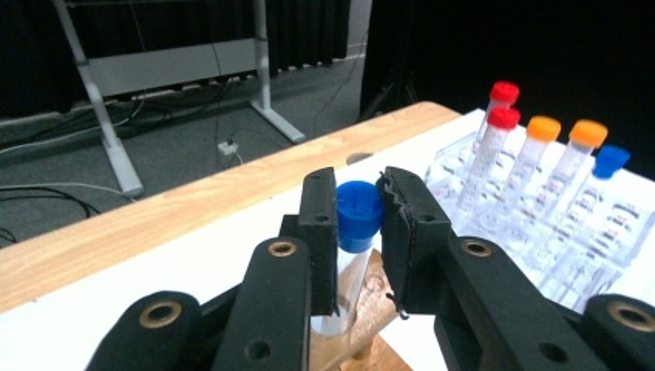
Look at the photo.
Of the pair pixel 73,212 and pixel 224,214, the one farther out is pixel 73,212.
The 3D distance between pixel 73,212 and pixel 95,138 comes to 0.54 m.
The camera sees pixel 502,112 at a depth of 0.24 m.
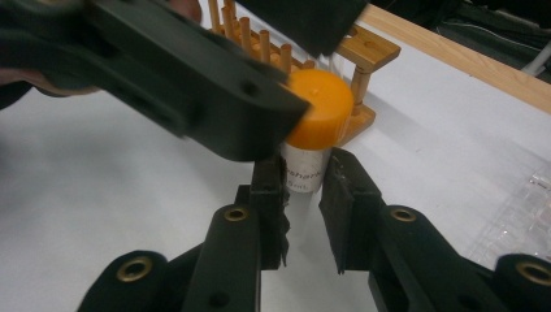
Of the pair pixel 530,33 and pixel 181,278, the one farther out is pixel 530,33.
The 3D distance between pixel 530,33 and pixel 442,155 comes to 1.96 m.
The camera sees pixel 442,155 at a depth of 0.26 m.
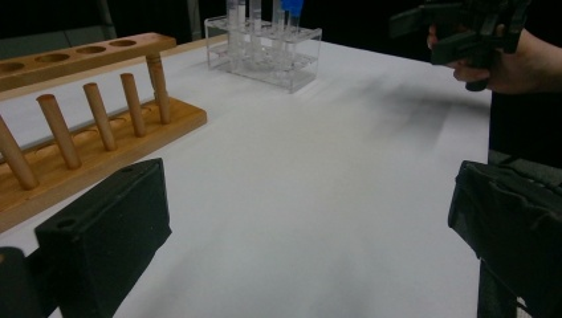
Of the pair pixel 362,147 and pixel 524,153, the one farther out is pixel 524,153.
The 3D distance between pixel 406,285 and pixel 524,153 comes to 1.36 m.
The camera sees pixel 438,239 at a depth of 0.21 m.
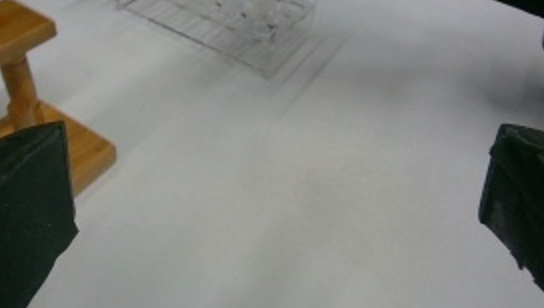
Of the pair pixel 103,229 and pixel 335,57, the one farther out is pixel 335,57.
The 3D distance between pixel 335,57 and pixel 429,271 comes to 0.20 m.
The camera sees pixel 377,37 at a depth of 0.41 m.
